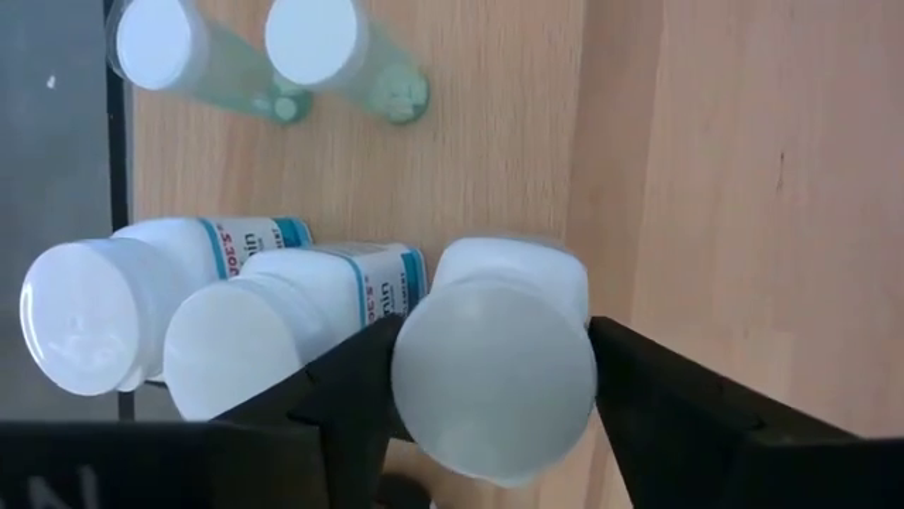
- Compute the depth of the white cap located at <492, 371> in camera coordinates. A rough figure will do.
- ~0.09 metres.
